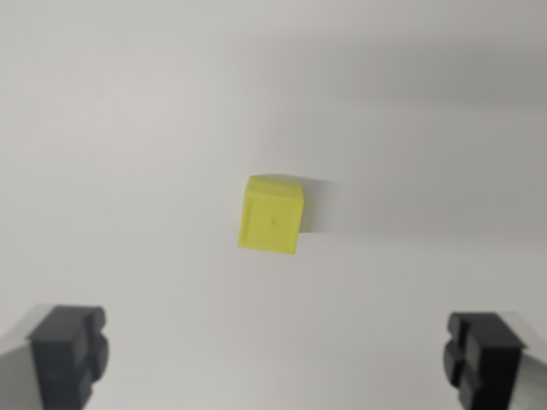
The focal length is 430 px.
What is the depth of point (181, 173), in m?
0.431
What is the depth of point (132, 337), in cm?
49.0
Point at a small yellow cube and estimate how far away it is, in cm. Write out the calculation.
Location: (272, 215)
Endpoints: (242, 209), (301, 218)
Size in the image = sqrt((301 - 242)^2 + (218 - 209)^2) = 60 px
Real size ≈ 5.3 cm
Depth = focal length * real size / size in the image = 430 * 5.3 / 60 = 38.0 cm
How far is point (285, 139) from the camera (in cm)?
41.9
